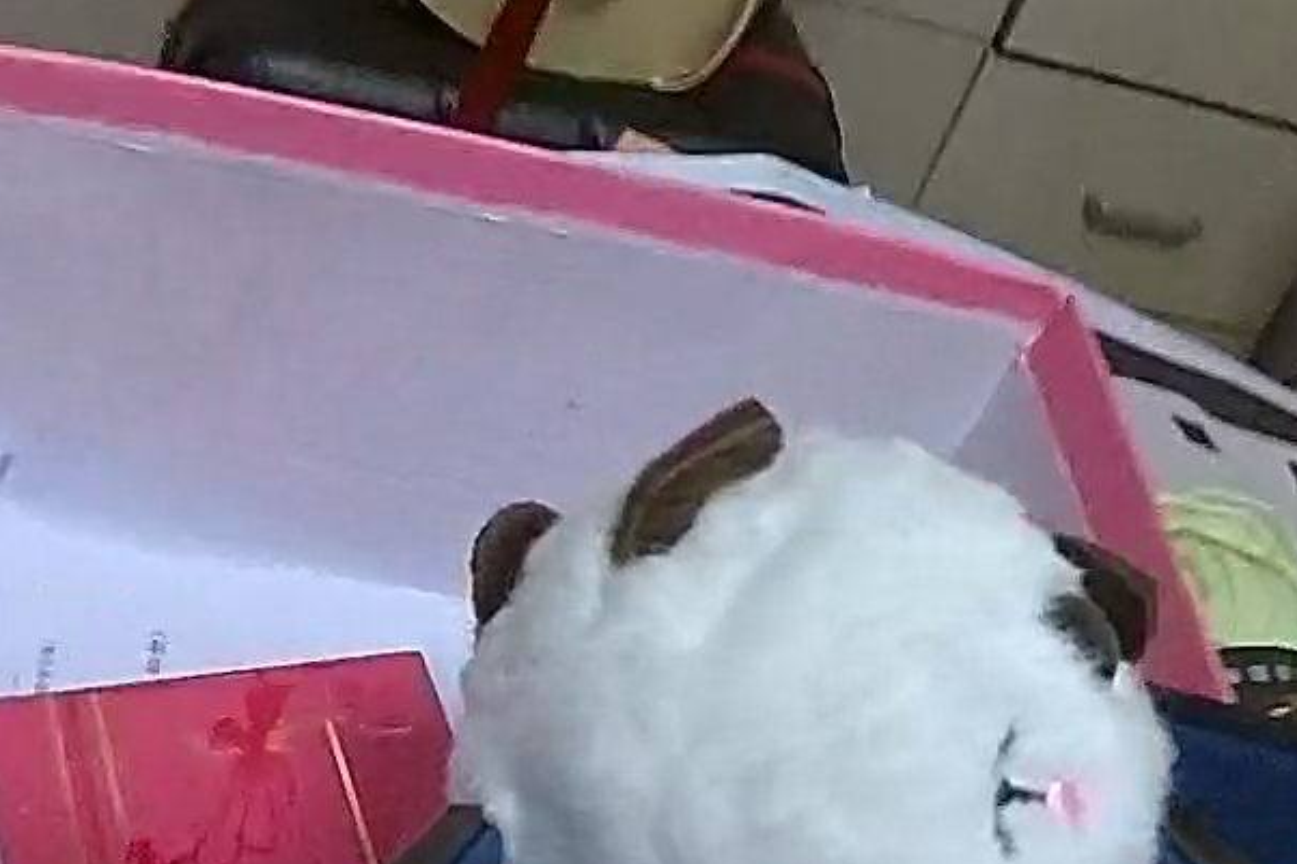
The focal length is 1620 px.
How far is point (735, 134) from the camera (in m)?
0.799
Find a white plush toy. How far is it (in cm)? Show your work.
Location: (809, 716)
Edge pixels: (493, 823), (1144, 693)
Size in pixels = sqrt((1144 - 493)^2 + (823 - 693)^2) = 664 px
True size ≈ 6.3 cm
Depth = focal length * true size / size in pixels = 1620 * 6.3 / 664 = 15.4 cm
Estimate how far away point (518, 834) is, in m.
0.150
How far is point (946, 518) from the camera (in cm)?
15.2
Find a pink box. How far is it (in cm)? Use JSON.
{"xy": [126, 375], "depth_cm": 27.3}
